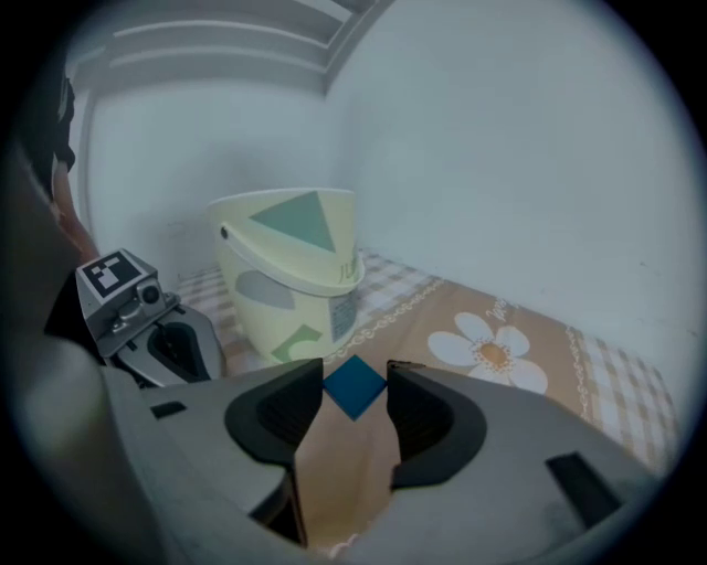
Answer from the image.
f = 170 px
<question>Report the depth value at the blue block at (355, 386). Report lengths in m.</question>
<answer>About 0.098 meters</answer>
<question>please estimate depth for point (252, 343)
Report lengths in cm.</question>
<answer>About 18.9 centimeters</answer>
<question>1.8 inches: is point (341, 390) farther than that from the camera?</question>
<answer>Yes</answer>
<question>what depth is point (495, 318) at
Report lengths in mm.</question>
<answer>About 252 millimeters</answer>
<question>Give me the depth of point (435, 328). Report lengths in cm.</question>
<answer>About 24.4 centimeters</answer>
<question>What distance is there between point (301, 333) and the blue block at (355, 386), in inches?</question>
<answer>About 3.6 inches</answer>
